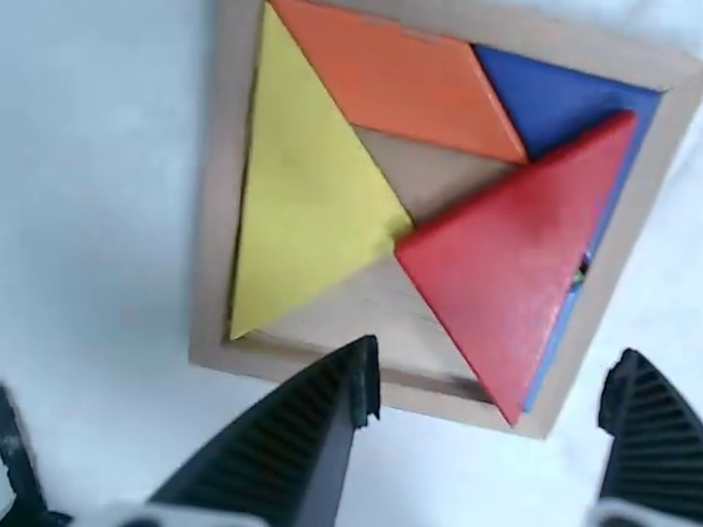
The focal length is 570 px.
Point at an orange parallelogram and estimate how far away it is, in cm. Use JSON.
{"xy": [395, 71], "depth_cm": 14.7}
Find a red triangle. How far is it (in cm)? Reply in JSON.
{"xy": [520, 260], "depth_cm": 16.2}
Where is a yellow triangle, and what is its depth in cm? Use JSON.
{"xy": [302, 205], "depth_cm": 16.0}
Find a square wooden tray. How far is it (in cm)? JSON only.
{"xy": [227, 154], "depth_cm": 16.2}
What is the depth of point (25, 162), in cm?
17.4
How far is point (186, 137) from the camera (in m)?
0.166
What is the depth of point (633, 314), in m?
0.183
